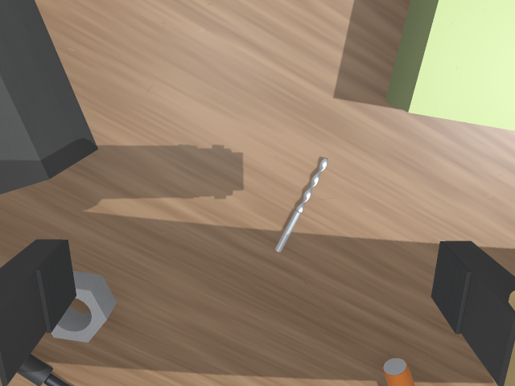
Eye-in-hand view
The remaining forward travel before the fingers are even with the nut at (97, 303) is eight centimetres.
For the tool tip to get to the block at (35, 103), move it nine centimetres to the left, four centimetres up and seven centimetres forward.
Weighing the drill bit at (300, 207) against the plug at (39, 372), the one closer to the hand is the drill bit.
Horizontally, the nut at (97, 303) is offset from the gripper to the left.
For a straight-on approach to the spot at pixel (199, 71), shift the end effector three centimetres to the left and five centimetres up.
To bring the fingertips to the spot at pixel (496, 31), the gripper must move nine centimetres to the right, seven centimetres up and six centimetres forward.
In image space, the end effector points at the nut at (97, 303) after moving down.
